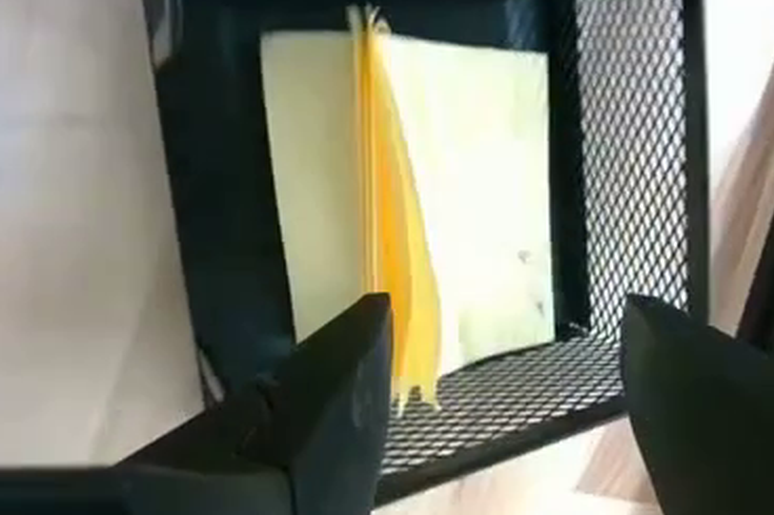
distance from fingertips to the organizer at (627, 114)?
3.0 in
